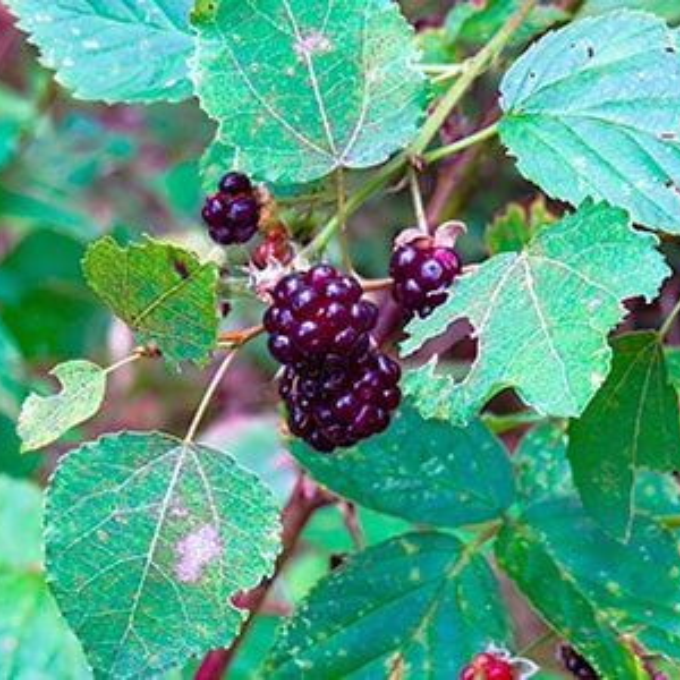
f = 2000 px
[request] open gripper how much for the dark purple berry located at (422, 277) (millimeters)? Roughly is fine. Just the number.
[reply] 12
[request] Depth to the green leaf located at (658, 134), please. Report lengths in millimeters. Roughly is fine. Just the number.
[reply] 318
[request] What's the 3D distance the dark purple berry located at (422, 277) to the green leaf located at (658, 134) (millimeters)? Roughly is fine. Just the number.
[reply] 44
